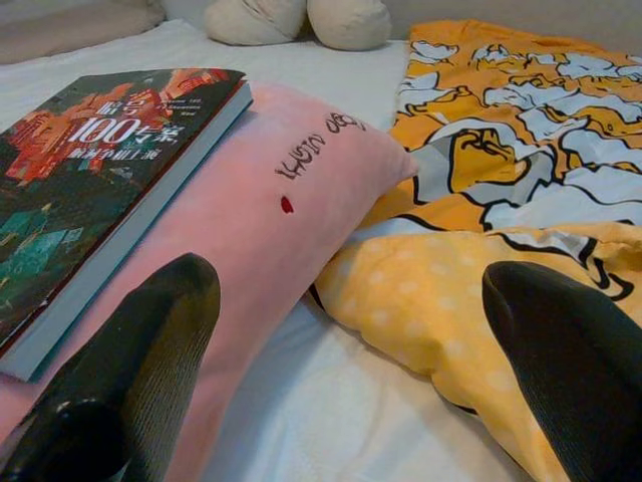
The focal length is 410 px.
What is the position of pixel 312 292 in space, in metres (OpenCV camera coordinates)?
(-0.005, 0.041, 0.308)

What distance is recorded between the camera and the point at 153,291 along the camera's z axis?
7.8cm

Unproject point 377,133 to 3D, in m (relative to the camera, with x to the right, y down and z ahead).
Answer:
(0.047, -0.083, 0.326)

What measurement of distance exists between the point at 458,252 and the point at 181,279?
239 millimetres

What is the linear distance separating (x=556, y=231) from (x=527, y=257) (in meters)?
0.034

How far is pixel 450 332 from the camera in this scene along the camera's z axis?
233 mm

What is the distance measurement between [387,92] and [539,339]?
2.266ft

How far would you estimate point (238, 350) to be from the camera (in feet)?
0.664

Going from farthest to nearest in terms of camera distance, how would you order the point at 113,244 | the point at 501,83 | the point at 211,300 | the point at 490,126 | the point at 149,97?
1. the point at 501,83
2. the point at 490,126
3. the point at 149,97
4. the point at 113,244
5. the point at 211,300

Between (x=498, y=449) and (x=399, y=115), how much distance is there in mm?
485

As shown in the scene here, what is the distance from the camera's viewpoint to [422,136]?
0.512 meters

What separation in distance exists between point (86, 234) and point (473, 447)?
0.221 meters

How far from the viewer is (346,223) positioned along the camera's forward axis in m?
0.279

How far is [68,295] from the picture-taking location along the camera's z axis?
0.157m

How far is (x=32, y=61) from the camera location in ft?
2.693

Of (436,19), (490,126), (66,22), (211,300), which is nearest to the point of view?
(211,300)

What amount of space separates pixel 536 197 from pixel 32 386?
0.433 m

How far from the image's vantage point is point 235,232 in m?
0.208

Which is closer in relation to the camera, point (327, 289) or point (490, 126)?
point (327, 289)

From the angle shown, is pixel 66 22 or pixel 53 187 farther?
pixel 66 22

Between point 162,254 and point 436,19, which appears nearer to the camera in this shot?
point 162,254

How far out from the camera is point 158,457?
6.8 centimetres

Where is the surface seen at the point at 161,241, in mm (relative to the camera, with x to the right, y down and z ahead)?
(-72, 2, 187)
